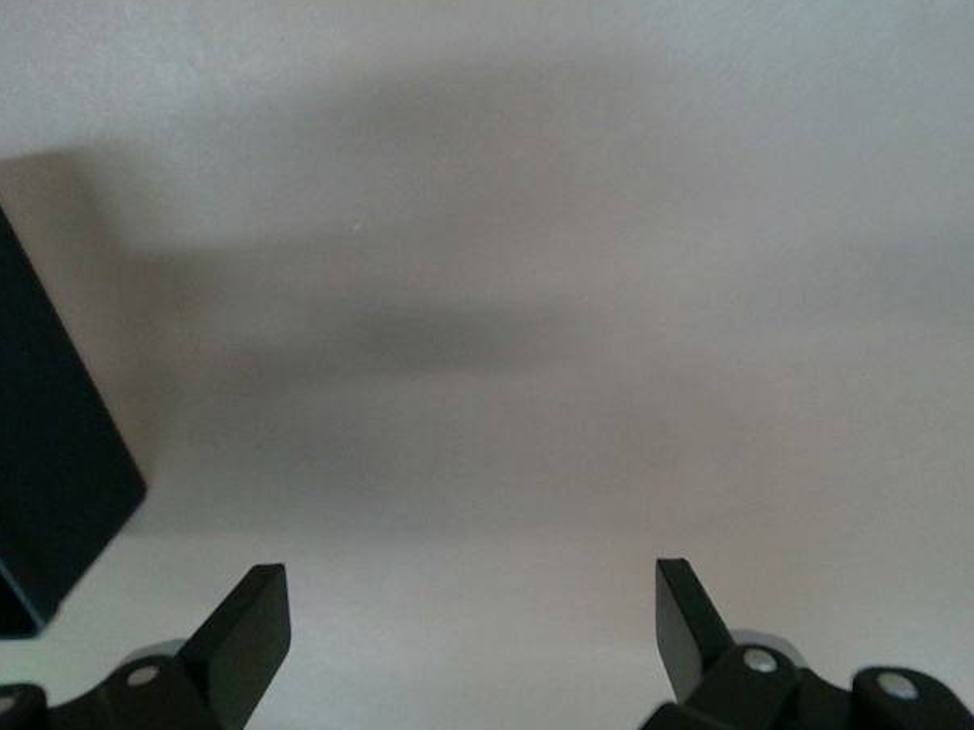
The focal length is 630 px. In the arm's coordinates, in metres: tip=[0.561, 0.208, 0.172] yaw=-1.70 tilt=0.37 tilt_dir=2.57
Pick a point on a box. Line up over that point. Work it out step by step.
Box: pixel (44, 456)
Going straight down, the gripper lands at: (544, 315)
Gap right in the picture ≈ -0.265 m
Gap up in the picture ≈ -0.073 m
Picture right, in the arm's axes = (cos(yaw), sin(yaw)) = (cos(-1.70), sin(-1.70)) = (-0.129, -0.992)
Picture up, in the arm's axes = (-sin(yaw), cos(yaw)) = (0.992, -0.129)
Move = gap right · picture right + gap up · picture up = -0.265 · (-0.129, -0.992) + (-0.073) · (0.992, -0.129) = (-0.038, 0.272) m
Goal = tip + move = (0.561, 0.208) + (-0.038, 0.272) = (0.523, 0.480) m
Length of the move = √((-0.038)² + 0.272²) = 0.275 m
Lined up before the move (within 0.02 m)? 0.275 ≥ 0.02, so no
